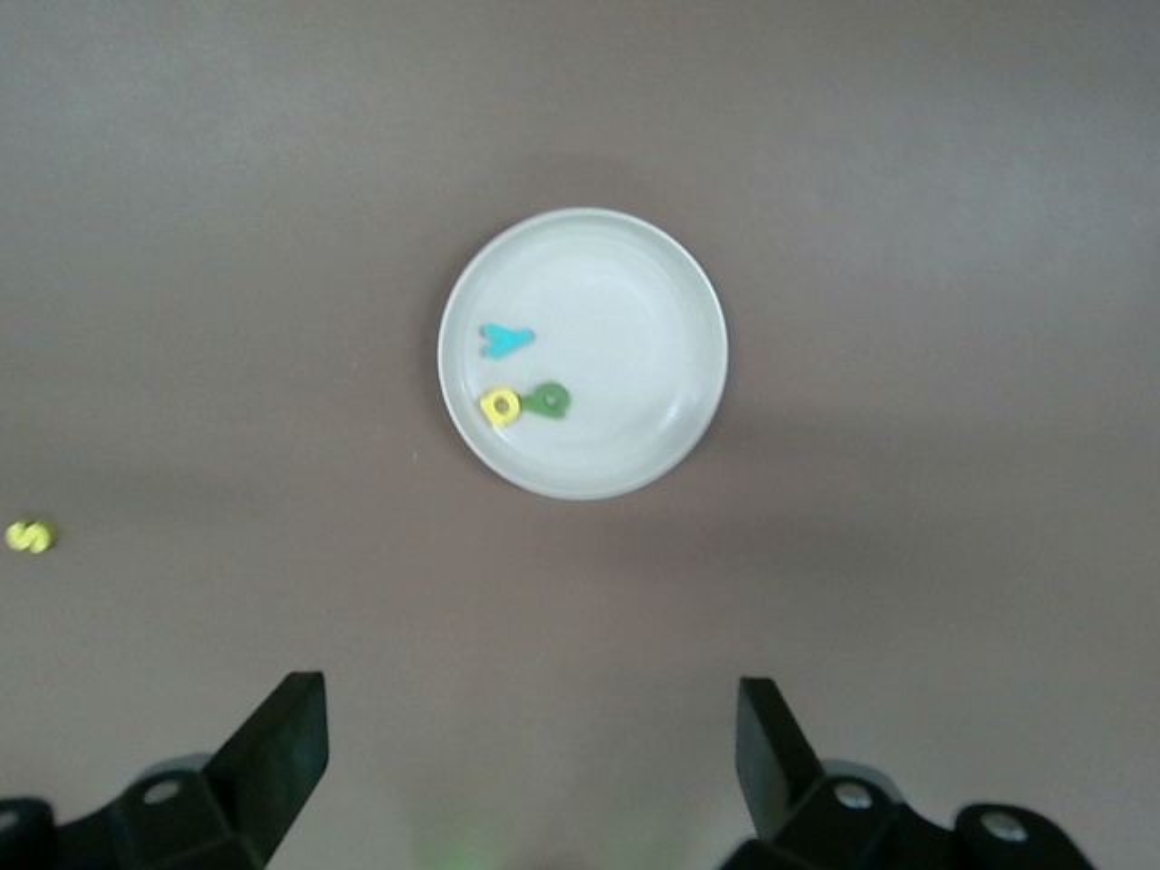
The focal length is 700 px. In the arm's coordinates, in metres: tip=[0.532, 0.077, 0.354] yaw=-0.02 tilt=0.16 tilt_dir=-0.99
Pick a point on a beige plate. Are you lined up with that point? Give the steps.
Beige plate: at (633, 347)
Where the gripper would land: (521, 405)
Offset right in the picture ≈ 0.080 m
Offset up in the picture ≈ 0.040 m
Picture right, in the arm's axes = (cos(yaw), sin(yaw)) = (cos(-0.02), sin(-0.02)) = (1.000, -0.020)
Picture up, in the arm's axes = (-sin(yaw), cos(yaw)) = (0.020, 1.000)
Move = offset right · picture right + offset up · picture up = 0.080 · (1.000, -0.020) + 0.040 · (0.020, 1.000) = (0.081, 0.038) m
Target = tip + move = (0.532, 0.077) + (0.081, 0.038) = (0.613, 0.115) m
Length of the move = √(0.081² + 0.038²) = 0.089 m
Lined up (within 0.02 m)? 0.089 ≥ 0.02, so no
